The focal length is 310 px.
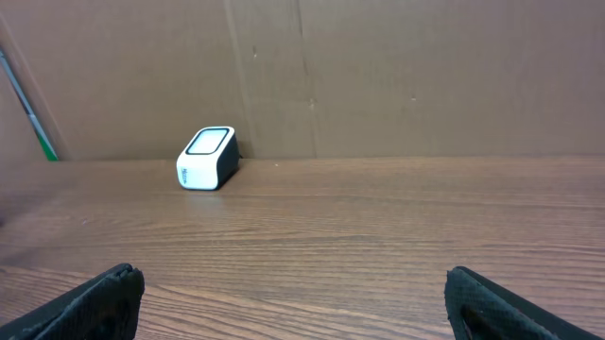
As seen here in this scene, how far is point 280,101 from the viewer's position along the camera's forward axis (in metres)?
0.633

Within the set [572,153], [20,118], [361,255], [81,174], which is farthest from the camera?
[20,118]

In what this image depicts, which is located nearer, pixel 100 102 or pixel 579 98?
pixel 579 98

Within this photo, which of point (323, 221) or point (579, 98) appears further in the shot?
point (579, 98)

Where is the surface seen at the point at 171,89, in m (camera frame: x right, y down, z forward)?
(-0.293, -0.181, 0.698)

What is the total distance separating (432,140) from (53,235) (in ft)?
2.263

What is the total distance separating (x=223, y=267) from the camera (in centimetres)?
38.4

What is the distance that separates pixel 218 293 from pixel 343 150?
0.390 m

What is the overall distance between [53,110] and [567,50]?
3.793ft

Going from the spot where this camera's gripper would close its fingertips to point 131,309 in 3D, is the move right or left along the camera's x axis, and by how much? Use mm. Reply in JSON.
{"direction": "left", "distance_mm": 49}

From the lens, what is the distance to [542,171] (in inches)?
19.28

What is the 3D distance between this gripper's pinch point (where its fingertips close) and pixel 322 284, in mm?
262

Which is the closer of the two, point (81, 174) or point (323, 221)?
point (323, 221)

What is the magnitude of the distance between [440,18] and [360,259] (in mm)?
405

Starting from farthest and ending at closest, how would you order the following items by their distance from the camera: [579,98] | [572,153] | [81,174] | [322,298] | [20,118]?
[20,118], [81,174], [572,153], [579,98], [322,298]

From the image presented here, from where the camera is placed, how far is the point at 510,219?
0.393 m

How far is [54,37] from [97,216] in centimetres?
50.1

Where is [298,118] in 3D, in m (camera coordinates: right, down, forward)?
(-0.003, -0.104, 0.638)

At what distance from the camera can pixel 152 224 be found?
499 mm

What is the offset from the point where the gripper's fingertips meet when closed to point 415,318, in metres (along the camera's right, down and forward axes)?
(0.108, 0.106, 0.190)

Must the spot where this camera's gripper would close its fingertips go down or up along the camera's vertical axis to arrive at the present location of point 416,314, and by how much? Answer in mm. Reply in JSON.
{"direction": "down", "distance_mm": 104}

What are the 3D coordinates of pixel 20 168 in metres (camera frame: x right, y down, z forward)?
(-0.801, 0.000, 0.870)

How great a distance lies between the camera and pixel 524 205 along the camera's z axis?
418 millimetres

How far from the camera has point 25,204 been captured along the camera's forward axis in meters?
0.637

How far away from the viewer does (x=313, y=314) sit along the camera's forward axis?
304mm

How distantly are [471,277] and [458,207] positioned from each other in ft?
1.294

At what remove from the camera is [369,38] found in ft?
1.755
